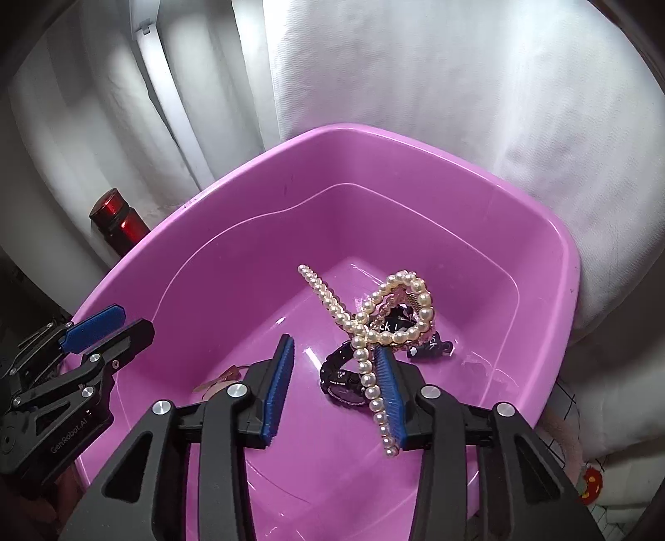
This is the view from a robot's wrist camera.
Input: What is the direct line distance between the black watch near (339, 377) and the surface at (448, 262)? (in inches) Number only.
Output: 5.8
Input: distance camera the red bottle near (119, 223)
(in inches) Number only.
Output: 10.9
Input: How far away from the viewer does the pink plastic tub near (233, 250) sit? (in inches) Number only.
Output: 8.8
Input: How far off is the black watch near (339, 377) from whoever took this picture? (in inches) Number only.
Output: 8.6
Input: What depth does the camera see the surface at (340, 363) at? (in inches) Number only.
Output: 9.2
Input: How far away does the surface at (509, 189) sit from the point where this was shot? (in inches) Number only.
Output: 5.6
